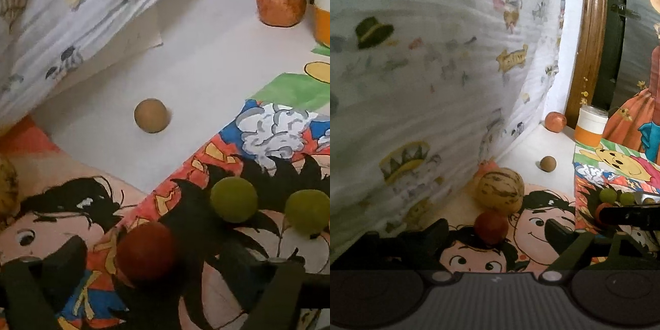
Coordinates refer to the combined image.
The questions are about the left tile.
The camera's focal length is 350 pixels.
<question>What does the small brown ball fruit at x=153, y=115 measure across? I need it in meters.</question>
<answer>approximately 0.029 meters</answer>
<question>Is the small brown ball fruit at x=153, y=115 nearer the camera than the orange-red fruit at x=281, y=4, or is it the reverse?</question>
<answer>the small brown ball fruit</answer>
